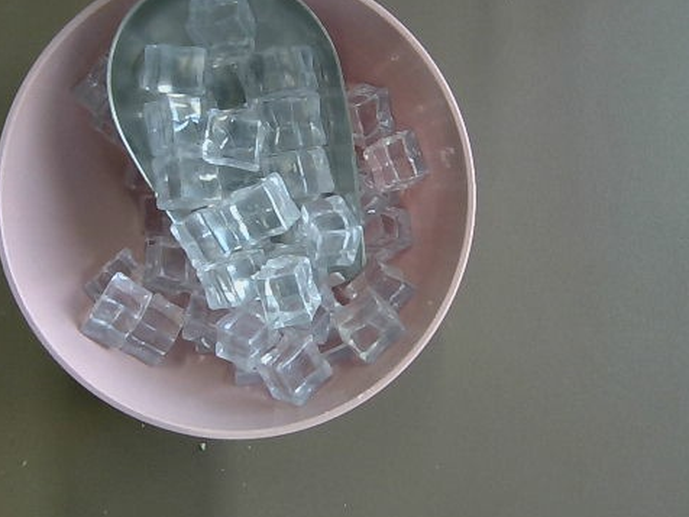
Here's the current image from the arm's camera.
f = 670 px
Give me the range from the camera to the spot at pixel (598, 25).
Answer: 37.8 cm
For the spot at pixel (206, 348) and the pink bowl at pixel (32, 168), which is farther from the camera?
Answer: The spot at pixel (206, 348)
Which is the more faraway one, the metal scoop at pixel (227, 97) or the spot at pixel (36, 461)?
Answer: The spot at pixel (36, 461)
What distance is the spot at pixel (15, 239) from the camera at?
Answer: 27.3 cm
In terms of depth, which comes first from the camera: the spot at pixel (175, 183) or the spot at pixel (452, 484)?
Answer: The spot at pixel (175, 183)
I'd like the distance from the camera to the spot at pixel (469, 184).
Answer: 27.7 cm
